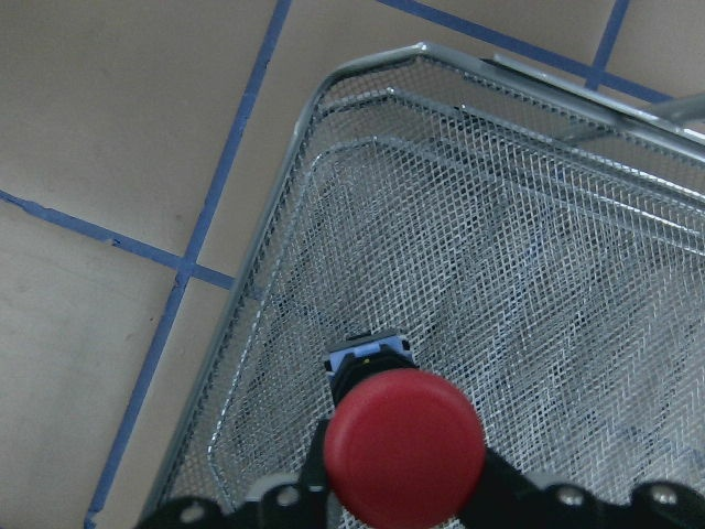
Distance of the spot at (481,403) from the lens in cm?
About 36.0 cm
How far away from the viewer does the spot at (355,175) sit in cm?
About 36.1 cm
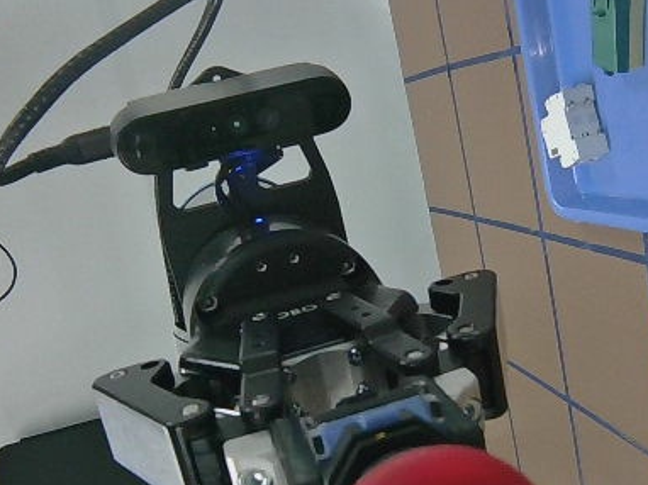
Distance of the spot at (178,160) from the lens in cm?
About 28.0 cm
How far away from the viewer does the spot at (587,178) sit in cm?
About 87.6 cm
